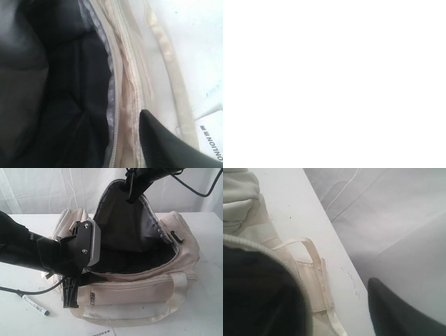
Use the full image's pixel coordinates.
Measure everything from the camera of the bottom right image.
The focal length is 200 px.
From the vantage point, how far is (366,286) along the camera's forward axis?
57.8cm

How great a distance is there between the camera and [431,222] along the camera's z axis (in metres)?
0.42

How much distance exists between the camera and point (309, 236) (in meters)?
0.48

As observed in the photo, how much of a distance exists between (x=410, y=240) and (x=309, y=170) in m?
0.41

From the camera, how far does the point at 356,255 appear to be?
0.60 meters

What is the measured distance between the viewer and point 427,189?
1.349 feet

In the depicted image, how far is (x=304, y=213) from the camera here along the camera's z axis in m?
0.50

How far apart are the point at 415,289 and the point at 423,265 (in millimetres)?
67

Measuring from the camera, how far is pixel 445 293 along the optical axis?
442 millimetres

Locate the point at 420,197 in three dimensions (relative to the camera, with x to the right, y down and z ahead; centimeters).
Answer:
(18.4, -11.6, 42.4)

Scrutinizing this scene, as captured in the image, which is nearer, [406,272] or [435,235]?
[435,235]

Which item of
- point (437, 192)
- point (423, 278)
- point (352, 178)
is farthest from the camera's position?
point (352, 178)

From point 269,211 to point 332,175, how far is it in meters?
0.25

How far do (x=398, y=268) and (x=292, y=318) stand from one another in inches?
17.42

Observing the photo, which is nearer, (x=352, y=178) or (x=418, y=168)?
(x=418, y=168)

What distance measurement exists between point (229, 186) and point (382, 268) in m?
0.42

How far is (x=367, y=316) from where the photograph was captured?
0.48 meters

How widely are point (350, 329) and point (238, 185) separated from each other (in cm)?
35.6

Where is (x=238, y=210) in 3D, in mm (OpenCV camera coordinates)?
(-110, -48, 224)

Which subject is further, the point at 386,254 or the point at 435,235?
the point at 386,254

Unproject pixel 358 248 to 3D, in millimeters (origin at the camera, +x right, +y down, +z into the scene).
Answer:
(70, -11, 587)

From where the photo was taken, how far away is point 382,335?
97 millimetres

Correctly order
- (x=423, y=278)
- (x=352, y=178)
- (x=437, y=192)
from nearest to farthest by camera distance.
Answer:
(x=437, y=192) → (x=423, y=278) → (x=352, y=178)
